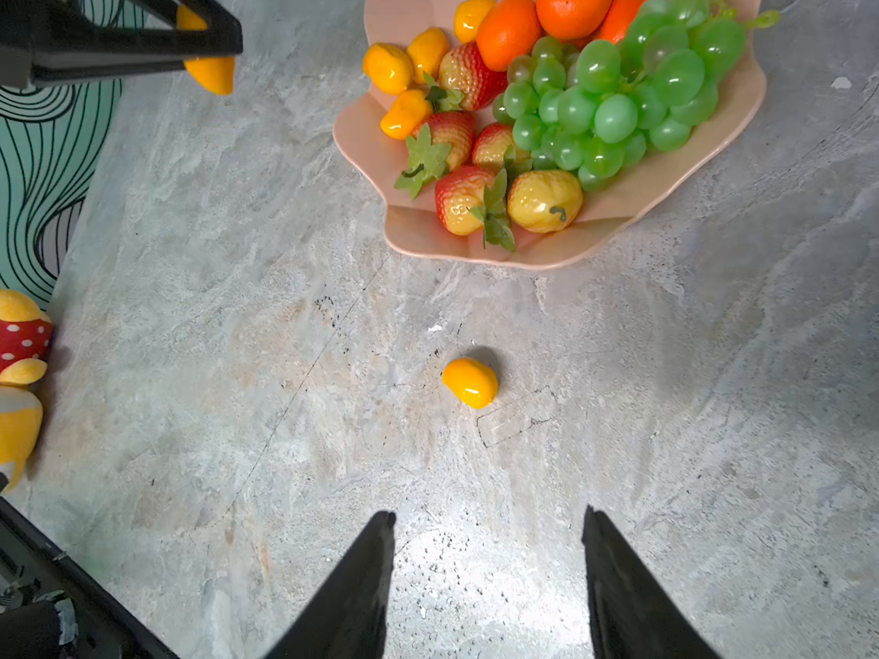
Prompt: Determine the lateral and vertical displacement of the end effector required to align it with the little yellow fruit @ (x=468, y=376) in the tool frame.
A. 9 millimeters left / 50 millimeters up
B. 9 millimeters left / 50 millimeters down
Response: B. 9 millimeters left / 50 millimeters down

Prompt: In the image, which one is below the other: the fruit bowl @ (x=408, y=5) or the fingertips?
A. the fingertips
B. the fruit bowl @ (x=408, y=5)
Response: A. the fingertips

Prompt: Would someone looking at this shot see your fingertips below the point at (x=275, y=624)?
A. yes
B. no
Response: B. no

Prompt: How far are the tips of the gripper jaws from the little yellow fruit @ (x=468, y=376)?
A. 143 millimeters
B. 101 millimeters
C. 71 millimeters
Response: A. 143 millimeters

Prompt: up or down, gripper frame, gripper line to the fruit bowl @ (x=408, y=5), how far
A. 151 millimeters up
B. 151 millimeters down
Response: A. 151 millimeters up

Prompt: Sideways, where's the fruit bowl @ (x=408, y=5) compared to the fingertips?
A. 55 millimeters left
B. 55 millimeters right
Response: A. 55 millimeters left

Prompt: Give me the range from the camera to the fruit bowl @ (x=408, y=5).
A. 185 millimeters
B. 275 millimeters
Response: B. 275 millimeters

